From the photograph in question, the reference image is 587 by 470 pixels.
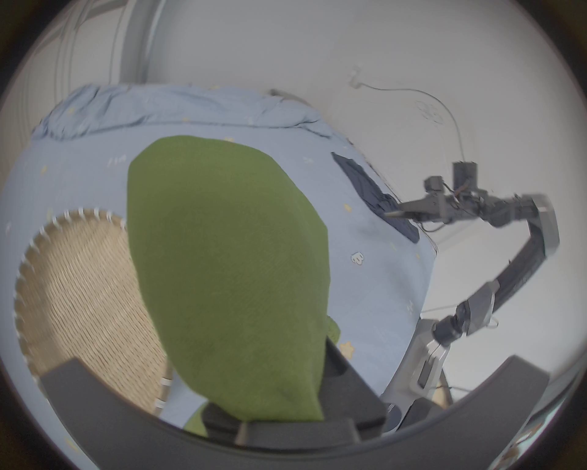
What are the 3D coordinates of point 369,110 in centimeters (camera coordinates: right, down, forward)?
(56.3, -92.7, 91.6)

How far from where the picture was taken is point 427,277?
55.8 cm

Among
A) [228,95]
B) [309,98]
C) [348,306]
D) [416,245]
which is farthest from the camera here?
[309,98]

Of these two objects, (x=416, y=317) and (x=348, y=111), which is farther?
(x=348, y=111)

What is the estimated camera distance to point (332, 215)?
1.511ft

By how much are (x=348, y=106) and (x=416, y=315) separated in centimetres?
144.7

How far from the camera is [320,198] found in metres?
0.48

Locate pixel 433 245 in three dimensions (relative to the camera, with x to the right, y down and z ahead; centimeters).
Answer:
(89.0, 6.6, 79.6)

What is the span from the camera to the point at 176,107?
0.37m

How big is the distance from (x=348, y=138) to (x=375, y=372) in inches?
55.66

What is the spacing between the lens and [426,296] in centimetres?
48.3

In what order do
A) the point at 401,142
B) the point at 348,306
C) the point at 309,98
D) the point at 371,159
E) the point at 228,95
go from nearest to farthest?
1. the point at 348,306
2. the point at 228,95
3. the point at 401,142
4. the point at 371,159
5. the point at 309,98

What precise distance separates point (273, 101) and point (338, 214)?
26.95 inches

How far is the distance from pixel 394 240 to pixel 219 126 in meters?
0.79

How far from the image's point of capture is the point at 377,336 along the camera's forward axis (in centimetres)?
29.8

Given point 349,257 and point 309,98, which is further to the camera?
point 309,98

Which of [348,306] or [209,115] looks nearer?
[348,306]

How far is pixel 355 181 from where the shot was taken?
67.8cm

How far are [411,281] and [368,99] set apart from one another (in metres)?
1.26

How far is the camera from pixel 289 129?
705 mm

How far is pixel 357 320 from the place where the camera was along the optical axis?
11.91 inches

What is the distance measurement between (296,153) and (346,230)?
35.7 cm

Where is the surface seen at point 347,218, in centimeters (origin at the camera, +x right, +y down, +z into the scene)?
(17.2, -5.5, 49.1)
